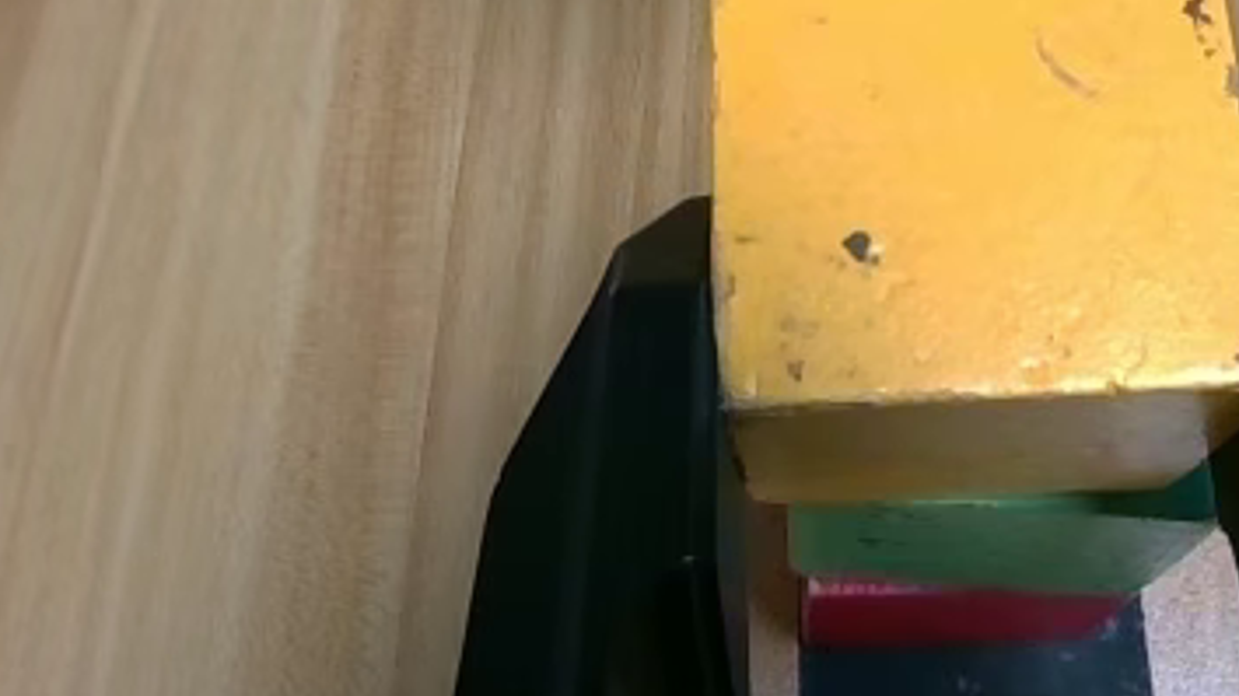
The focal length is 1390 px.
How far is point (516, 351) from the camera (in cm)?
21.3
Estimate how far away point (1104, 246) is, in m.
0.10
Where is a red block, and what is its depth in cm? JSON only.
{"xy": [848, 610], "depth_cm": 16.3}
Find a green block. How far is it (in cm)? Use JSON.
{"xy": [1090, 540], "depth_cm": 13.1}
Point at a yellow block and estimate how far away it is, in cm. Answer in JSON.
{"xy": [995, 253], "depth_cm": 10.3}
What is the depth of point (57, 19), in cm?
23.5
